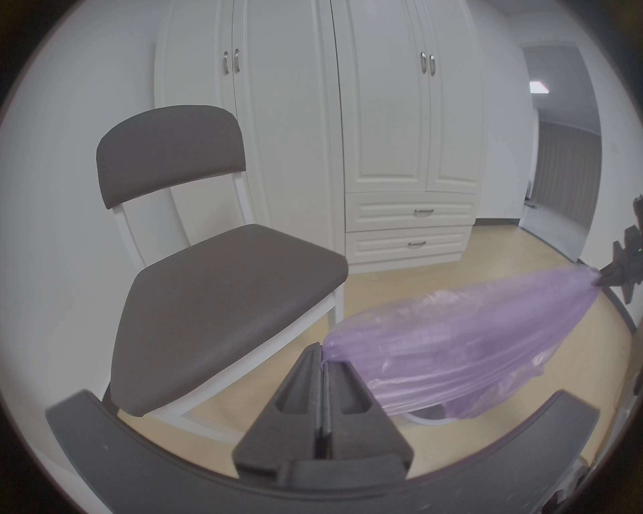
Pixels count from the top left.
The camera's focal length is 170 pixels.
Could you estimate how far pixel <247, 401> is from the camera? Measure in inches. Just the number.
16.7

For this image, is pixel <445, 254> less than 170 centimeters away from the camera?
Yep

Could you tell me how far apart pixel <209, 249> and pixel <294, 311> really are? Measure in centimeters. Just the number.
27.7

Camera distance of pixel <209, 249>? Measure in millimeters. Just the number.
354

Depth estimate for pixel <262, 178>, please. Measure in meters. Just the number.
0.653

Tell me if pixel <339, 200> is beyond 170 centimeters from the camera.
Nope

